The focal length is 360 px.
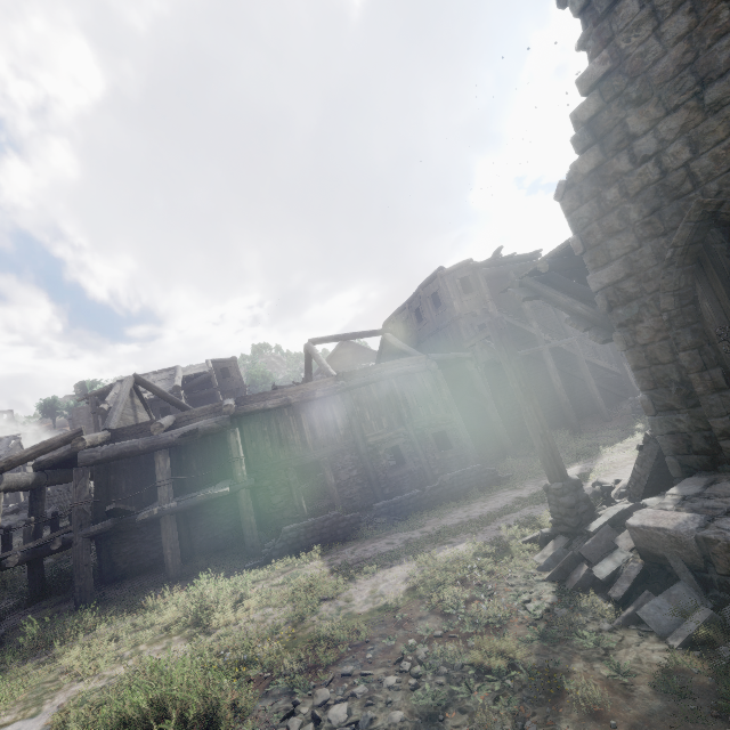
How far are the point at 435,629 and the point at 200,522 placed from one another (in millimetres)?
10944

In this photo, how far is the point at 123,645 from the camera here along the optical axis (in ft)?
23.5

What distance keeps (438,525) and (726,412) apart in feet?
21.1

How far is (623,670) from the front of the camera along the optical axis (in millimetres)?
3908

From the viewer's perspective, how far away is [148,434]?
45.4 ft

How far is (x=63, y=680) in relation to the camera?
20.7 ft

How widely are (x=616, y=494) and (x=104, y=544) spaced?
51.4ft

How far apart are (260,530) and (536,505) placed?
9196mm

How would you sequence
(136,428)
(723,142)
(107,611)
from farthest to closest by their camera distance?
(136,428)
(107,611)
(723,142)

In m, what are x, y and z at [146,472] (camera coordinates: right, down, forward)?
(-8.10, 4.00, 13.54)

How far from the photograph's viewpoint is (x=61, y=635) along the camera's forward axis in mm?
7836

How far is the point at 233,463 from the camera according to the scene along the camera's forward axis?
40.5ft

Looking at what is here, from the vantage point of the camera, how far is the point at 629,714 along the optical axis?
3.45 meters

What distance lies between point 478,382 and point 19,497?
52.7 m

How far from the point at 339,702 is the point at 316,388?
12149 mm

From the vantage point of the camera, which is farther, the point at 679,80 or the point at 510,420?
the point at 510,420

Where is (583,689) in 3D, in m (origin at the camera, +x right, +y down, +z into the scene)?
(2.22, 3.29, 3.70)

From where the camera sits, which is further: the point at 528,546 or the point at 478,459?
the point at 478,459

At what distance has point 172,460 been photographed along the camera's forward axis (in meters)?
13.7

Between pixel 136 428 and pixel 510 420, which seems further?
pixel 510 420

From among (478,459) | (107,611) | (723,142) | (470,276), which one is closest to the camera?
(723,142)

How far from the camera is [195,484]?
13.8 meters

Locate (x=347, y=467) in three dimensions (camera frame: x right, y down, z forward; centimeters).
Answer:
(-75, 432, 1543)
